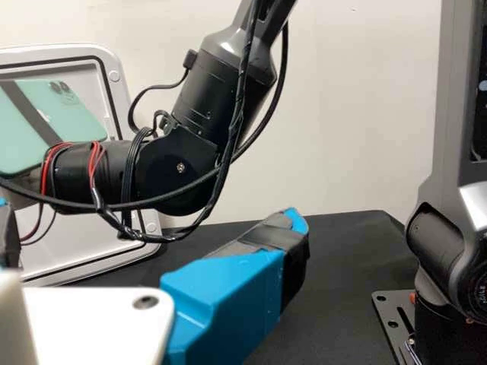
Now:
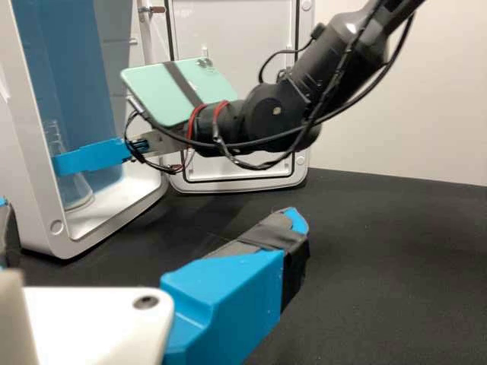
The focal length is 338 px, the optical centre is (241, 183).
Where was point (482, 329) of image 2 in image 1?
out of view
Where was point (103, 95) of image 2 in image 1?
out of view
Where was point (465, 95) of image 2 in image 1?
[290, 139]
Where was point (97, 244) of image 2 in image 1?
out of view
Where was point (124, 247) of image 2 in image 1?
out of view
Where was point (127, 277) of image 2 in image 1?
out of view
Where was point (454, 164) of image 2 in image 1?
[299, 201]
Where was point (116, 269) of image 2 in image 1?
out of view
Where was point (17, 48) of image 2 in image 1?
out of view
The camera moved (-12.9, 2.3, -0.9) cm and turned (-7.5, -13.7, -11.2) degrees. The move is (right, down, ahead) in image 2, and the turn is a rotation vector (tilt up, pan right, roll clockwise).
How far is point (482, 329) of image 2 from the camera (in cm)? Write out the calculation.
In image 1: out of view, so can't triangulate
Depth by eye ~ 33.2 cm
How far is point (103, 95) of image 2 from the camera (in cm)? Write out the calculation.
In image 1: out of view, so can't triangulate
Depth by eye ~ 59.4 cm
